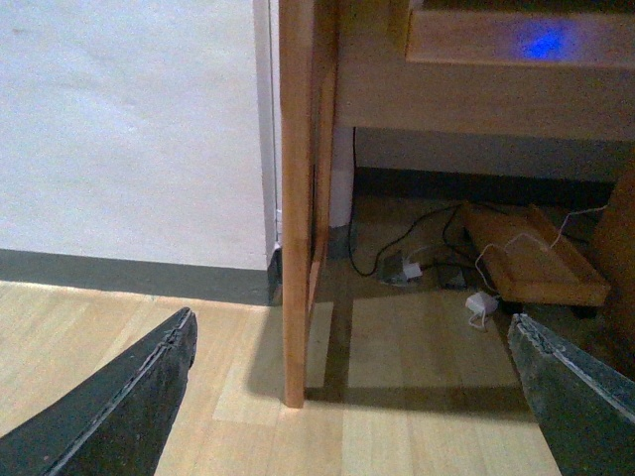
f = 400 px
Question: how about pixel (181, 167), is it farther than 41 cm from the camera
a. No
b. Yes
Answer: b

